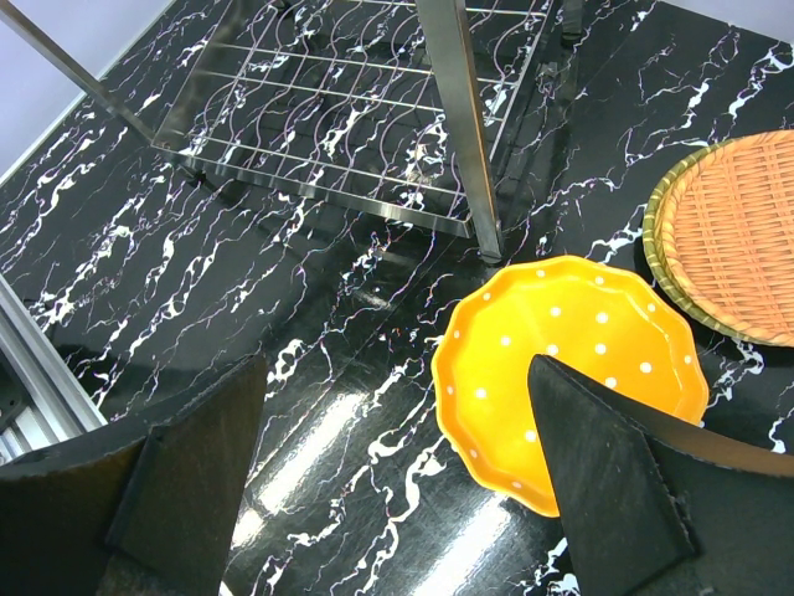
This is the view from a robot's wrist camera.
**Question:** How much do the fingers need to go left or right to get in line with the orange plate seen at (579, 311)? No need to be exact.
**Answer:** 15 cm right

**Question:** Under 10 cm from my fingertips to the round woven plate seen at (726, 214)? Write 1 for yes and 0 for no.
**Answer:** 0

